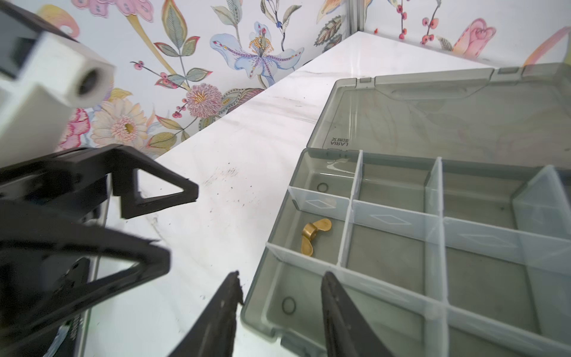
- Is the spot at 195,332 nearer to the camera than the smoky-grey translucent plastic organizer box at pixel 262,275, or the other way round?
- the spot at 195,332
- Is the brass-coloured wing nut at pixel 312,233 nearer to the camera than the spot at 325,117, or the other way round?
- the brass-coloured wing nut at pixel 312,233
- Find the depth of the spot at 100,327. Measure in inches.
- 10.7 inches
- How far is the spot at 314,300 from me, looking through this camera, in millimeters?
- 209 millimeters
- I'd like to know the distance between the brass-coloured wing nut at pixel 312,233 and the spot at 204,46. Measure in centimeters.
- 43.5 centimeters
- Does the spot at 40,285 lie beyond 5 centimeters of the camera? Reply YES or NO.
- YES
